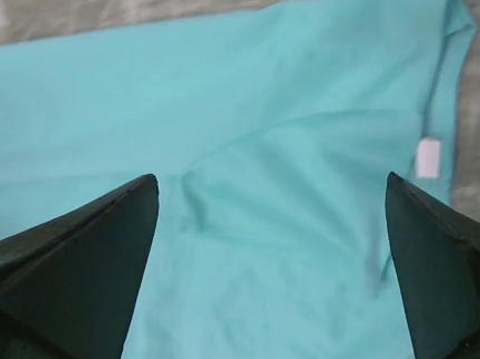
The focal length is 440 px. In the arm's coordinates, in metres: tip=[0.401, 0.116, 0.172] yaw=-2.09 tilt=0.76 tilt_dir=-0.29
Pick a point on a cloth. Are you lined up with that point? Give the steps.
Cloth: at (272, 118)
Spot straight below the gripper: (330, 125)
Gap right in the picture ≈ -0.042 m
Gap up in the picture ≈ 0.005 m
Picture right, in the arm's axes = (cos(yaw), sin(yaw)) = (cos(-2.09), sin(-2.09)) = (-0.496, -0.868)
Picture up, in the arm's axes = (-sin(yaw), cos(yaw)) = (0.868, -0.496)
Move = gap right × picture right + gap up × picture up = -0.042 × (-0.496, -0.868) + 0.005 × (0.868, -0.496) = (0.025, 0.034) m
Goal = tip + move = (0.401, 0.116) + (0.025, 0.034) = (0.426, 0.150) m
Distance to move = √(0.025² + 0.034²) = 0.042 m
Lined up (within 0.02 m)? 0.042 ≥ 0.02, so no
